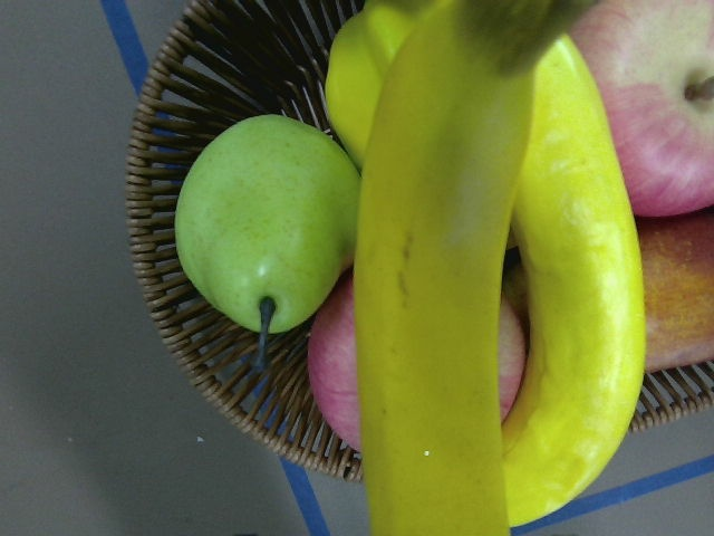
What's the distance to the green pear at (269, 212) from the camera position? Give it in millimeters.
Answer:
The camera is 155 millimeters from the green pear at (269, 212).
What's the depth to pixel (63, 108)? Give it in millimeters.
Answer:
225 millimeters.
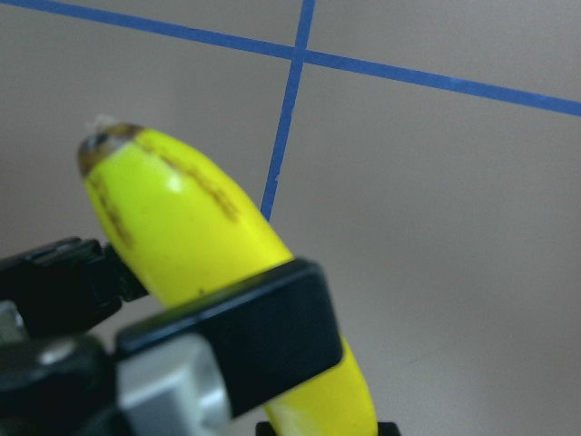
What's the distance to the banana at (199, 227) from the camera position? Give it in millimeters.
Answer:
The camera is 103 millimeters from the banana at (199, 227).
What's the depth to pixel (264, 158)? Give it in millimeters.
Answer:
364 millimeters.
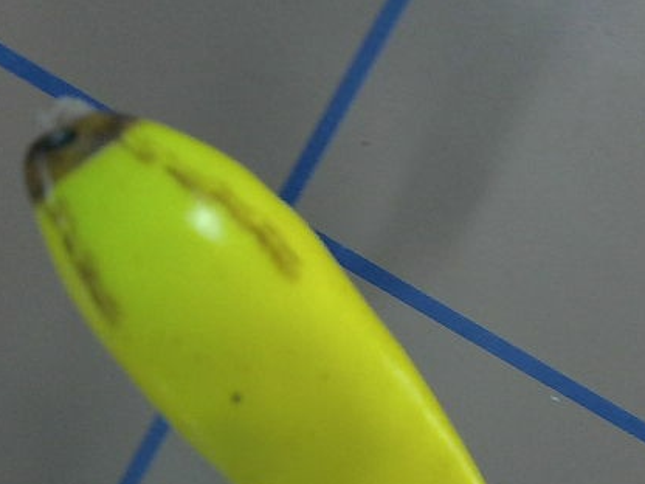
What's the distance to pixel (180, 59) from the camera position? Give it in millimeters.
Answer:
The camera is 376 millimeters from pixel (180, 59).
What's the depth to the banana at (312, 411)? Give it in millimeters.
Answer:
113 millimeters.
